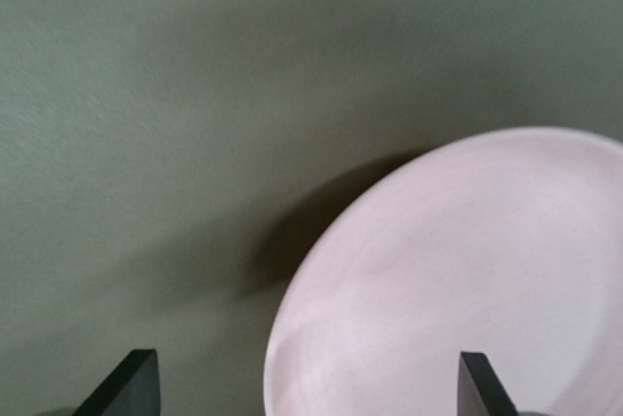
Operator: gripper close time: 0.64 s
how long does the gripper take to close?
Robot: 0.64 s
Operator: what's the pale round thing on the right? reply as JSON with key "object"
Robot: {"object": "plate"}
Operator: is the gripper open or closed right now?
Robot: Open, fingers apart
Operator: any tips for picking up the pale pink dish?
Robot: Grip it gently by the rim and keep it level as you lift.
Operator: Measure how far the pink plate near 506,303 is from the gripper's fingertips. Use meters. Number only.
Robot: 0.117
